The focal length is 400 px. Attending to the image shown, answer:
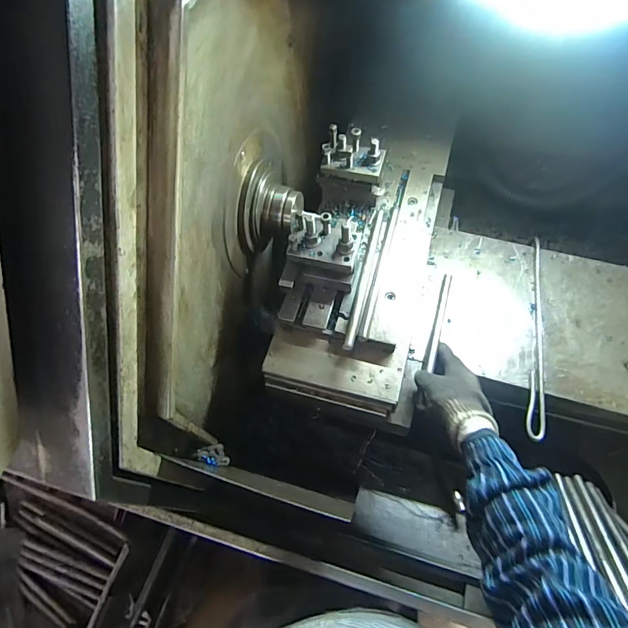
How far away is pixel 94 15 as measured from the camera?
0.27 meters

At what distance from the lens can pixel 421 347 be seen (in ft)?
2.17

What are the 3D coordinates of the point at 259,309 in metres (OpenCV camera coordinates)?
(-0.101, -0.007, 0.769)

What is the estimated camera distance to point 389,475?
0.77m

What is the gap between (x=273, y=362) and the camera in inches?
23.76

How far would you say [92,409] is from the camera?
36.4cm

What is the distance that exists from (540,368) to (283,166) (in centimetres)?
55.5

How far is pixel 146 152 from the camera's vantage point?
37.3 centimetres

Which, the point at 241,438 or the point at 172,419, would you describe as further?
the point at 241,438

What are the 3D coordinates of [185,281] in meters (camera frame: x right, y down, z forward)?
(-0.154, -0.038, 0.490)

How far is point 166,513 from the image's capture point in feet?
2.29

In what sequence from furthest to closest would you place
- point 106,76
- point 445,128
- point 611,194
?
point 611,194
point 445,128
point 106,76

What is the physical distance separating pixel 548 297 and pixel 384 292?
0.32 metres

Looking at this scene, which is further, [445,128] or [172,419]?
[445,128]

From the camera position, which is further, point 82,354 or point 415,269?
point 415,269

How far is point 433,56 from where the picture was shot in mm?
730

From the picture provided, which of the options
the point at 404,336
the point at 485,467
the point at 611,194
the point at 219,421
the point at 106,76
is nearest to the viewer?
the point at 106,76

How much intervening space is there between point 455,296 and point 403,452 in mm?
363

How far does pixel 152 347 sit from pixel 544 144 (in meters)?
0.99

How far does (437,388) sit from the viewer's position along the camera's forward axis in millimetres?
559

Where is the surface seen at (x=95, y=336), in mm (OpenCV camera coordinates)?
(-182, 19, 342)

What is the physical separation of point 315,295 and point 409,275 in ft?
0.51

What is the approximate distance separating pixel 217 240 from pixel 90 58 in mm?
280
